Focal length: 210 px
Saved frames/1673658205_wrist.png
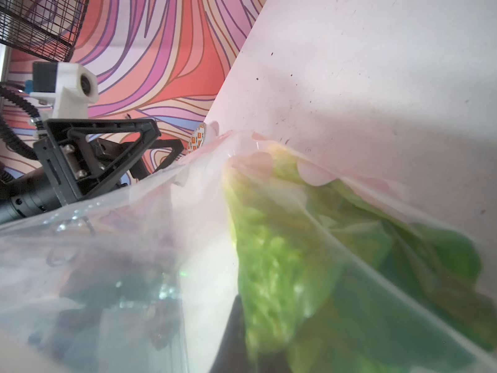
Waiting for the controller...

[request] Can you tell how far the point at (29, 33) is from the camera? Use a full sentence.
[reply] From the lens, the point at (29, 33) is about 35.9 centimetres away.
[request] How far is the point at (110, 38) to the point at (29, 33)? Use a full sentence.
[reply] The straight-line distance between the point at (110, 38) and the point at (29, 33) is 12.3 centimetres.
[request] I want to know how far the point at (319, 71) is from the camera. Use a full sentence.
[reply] The distance between the lens and the point at (319, 71) is 24.1 centimetres.
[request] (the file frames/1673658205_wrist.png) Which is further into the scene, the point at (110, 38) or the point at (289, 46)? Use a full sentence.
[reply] Seen from the camera, of the point at (110, 38) and the point at (289, 46) the further one is the point at (110, 38).
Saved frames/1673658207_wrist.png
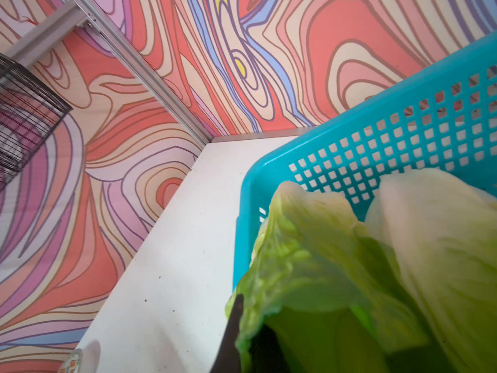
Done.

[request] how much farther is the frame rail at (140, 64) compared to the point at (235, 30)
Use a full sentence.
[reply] Taking the point at (235, 30) as the reference, the frame rail at (140, 64) is farther away by 16.6 centimetres.
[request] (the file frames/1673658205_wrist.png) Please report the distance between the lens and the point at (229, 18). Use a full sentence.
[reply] Measured from the camera, the point at (229, 18) is 47.8 centimetres away.
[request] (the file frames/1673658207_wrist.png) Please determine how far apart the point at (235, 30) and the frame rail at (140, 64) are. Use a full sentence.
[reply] The distance of the point at (235, 30) from the frame rail at (140, 64) is about 29.6 centimetres.
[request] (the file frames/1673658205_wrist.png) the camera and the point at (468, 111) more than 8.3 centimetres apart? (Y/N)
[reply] Y.
